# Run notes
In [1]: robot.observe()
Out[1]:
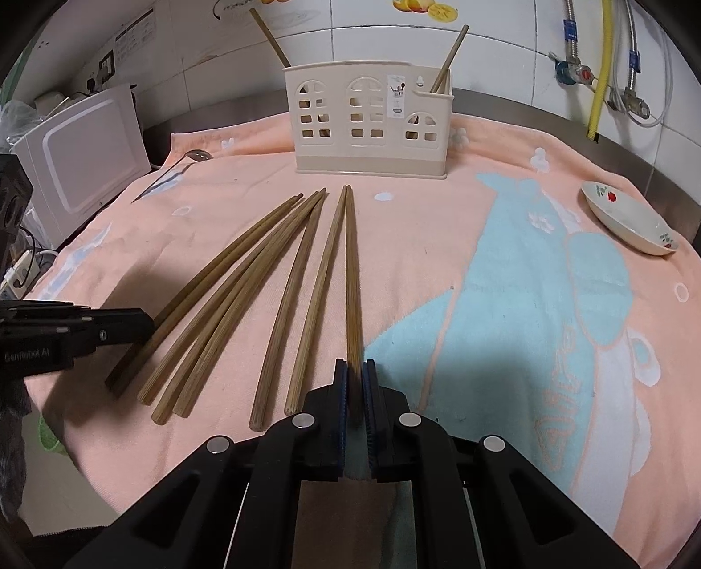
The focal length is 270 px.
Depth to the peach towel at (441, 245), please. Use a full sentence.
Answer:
The distance between the lens and the peach towel at (441, 245) is 20.1 centimetres.
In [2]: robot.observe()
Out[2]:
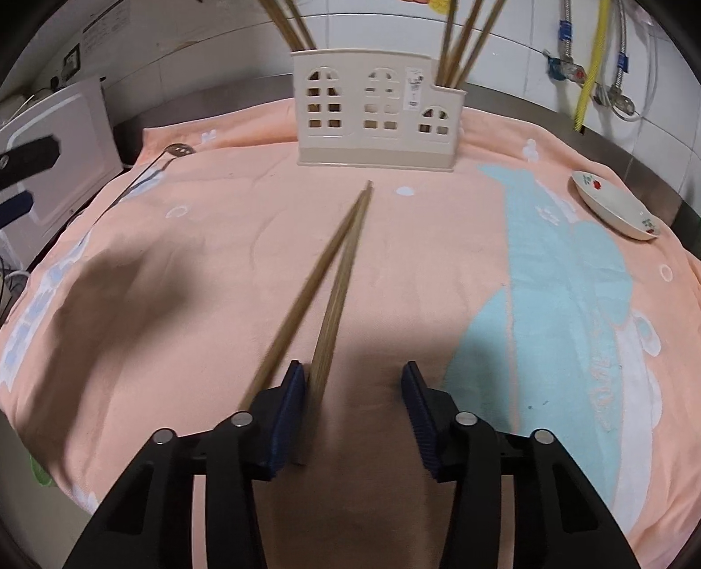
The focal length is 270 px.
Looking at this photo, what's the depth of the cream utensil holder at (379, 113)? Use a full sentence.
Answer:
The scene depth at the cream utensil holder at (379, 113) is 25.3 centimetres.
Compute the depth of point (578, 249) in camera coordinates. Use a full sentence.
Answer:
Point (578, 249) appears at a camera distance of 20.6 centimetres.
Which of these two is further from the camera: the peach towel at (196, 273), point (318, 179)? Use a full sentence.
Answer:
Of the two, the peach towel at (196, 273) and point (318, 179), the farther is point (318, 179).
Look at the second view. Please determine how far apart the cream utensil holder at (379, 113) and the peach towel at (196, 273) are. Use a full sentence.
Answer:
Between the cream utensil holder at (379, 113) and the peach towel at (196, 273), the distance is 23.9 centimetres.
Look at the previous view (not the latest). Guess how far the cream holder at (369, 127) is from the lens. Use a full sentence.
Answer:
The scene depth at the cream holder at (369, 127) is 27.3 centimetres.
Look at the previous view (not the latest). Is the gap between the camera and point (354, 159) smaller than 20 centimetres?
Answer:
nope
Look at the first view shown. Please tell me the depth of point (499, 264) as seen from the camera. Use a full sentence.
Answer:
The scene depth at point (499, 264) is 18.3 centimetres.
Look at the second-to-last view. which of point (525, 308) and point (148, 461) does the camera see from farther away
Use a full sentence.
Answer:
Seen from the camera, of point (525, 308) and point (148, 461) the further one is point (525, 308).
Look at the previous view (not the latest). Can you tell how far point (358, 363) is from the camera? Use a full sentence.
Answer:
The camera sees point (358, 363) at a depth of 12.9 centimetres.
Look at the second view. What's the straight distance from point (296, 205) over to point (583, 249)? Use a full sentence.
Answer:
The distance separating point (296, 205) and point (583, 249) is roughly 29.3 centimetres.
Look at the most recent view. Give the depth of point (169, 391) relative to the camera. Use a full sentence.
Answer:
The distance from the camera to point (169, 391) comes out to 11.3 centimetres.
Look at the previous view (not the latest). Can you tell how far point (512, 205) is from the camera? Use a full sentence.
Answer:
The z-distance from the camera to point (512, 205) is 26.0 centimetres.
